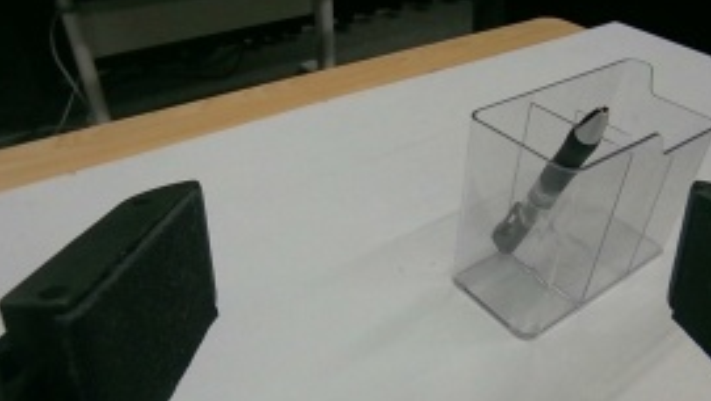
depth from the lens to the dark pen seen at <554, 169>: 224 mm
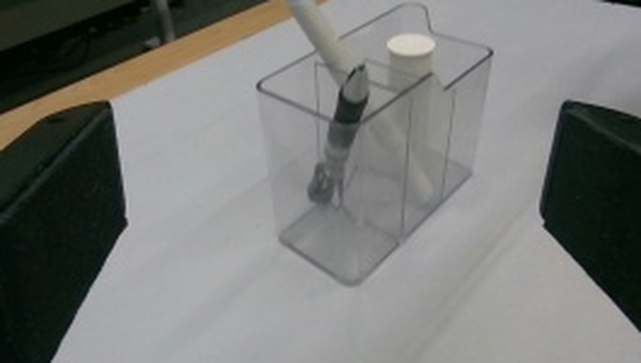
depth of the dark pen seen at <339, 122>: 218 mm
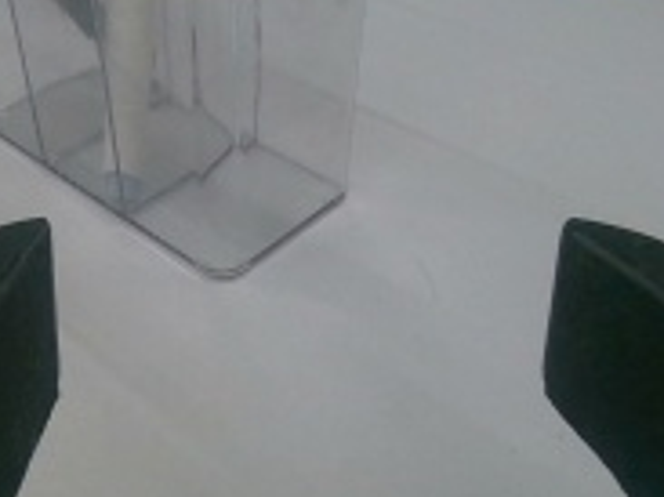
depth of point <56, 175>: 251 mm
